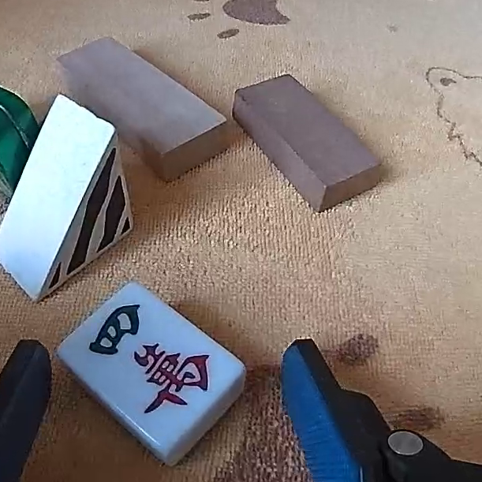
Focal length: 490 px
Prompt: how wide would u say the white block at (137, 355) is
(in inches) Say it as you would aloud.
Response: one inch

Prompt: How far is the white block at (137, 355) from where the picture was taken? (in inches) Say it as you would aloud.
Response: four inches

